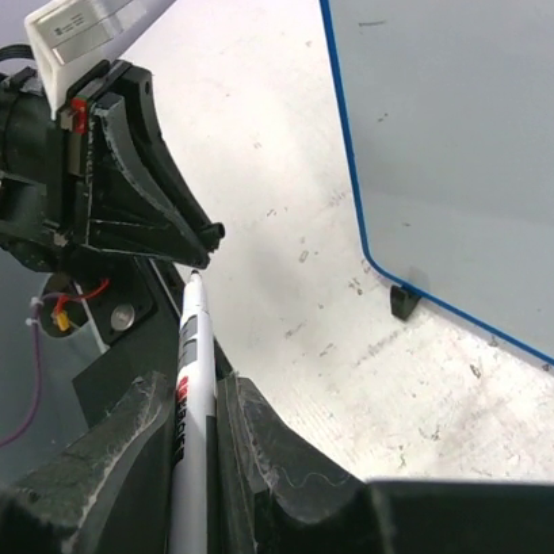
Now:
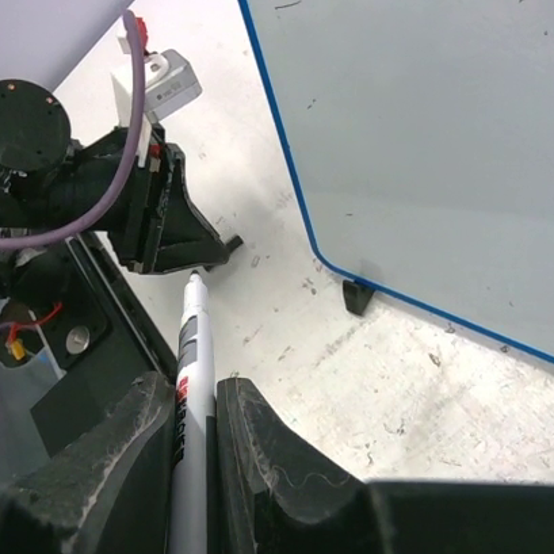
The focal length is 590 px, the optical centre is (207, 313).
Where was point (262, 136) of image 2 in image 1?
[319, 130]
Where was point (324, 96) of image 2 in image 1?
[397, 113]
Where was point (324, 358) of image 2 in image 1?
[365, 358]
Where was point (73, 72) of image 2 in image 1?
[132, 48]
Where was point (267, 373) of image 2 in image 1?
[307, 367]
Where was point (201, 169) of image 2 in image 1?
[254, 159]
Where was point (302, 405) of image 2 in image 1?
[340, 402]
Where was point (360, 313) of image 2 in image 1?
[405, 318]
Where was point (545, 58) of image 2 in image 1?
out of view
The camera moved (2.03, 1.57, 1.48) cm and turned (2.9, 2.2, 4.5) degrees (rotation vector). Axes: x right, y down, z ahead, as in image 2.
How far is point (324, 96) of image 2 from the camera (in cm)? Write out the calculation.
In image 1: (397, 113)
Lens distortion: small
Corrected for the turn = (397, 113) rotated by (-2.9, -2.2, -4.5) degrees = (355, 135)
Parallax in y = 135 − 96 = 39 px
Pixels from centre = 135 − 313 = -178 px
Depth = (focal length × move down − pixels from centre × move ahead) / parallax = (590 × 1.57 − (-178) × 1.48) / 39 = (926.3 − (-263.44)) / 39 = 1189.74 / 39 = 30.5 cm
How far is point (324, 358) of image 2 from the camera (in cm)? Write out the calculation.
In image 1: (365, 358)
Lens distortion: small
Corrected for the turn = (365, 358) rotated by (-2.9, -2.2, -4.5) degrees = (346, 376)
Parallax in x = 346 − 324 = 22 px
Pixels from centre = 346 − 207 = 139 px
Depth = (focal length × move right − pixels from centre × move ahead) / parallax = (590 × 2.03 − 139 × 1.48) / 22 = (1197.7 − 205.72) / 22 = 991.98 / 22 = 45.1 cm
